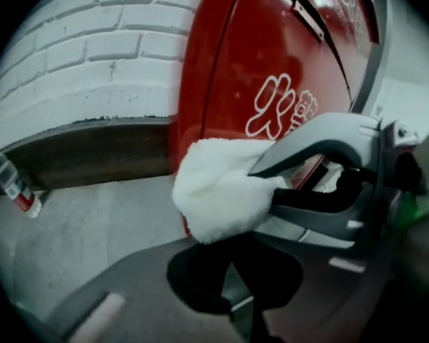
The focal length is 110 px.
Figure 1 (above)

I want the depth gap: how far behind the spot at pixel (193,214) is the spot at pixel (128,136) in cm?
12.9

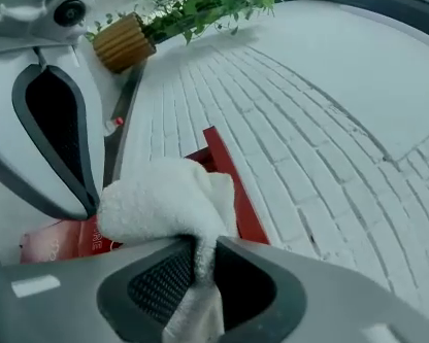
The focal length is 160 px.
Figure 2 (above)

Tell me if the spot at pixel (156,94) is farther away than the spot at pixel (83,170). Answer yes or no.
yes

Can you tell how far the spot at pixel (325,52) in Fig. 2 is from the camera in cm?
62.3

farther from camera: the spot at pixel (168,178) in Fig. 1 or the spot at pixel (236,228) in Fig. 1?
spot at pixel (168,178) in Fig. 1

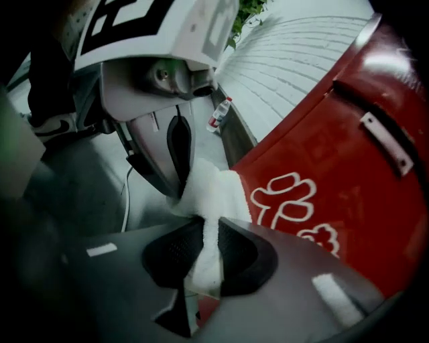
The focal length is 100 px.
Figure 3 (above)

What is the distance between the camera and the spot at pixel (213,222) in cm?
9.8

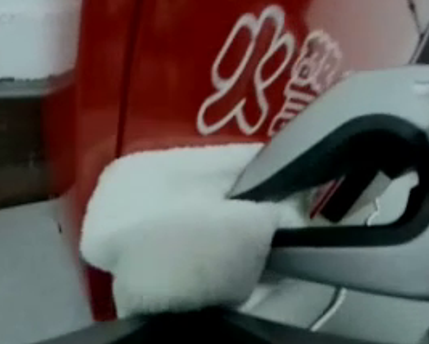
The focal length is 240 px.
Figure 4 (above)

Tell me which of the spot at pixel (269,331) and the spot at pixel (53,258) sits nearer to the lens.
spot at pixel (269,331)

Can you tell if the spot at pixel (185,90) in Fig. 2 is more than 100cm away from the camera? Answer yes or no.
no

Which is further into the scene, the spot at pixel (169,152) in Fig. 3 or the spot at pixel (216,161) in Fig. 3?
spot at pixel (216,161) in Fig. 3

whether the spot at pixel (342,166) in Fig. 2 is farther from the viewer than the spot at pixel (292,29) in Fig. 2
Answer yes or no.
no

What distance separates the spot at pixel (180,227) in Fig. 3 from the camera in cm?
7.0

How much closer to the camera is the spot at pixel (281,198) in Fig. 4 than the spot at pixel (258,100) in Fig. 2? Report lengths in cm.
44.4

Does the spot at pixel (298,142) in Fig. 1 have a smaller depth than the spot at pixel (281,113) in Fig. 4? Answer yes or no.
yes

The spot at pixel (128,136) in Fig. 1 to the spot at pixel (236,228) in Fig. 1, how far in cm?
26.3

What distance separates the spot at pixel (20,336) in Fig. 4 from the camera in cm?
14.9

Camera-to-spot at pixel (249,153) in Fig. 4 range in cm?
12.5

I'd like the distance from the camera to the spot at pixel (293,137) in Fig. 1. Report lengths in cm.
7.0

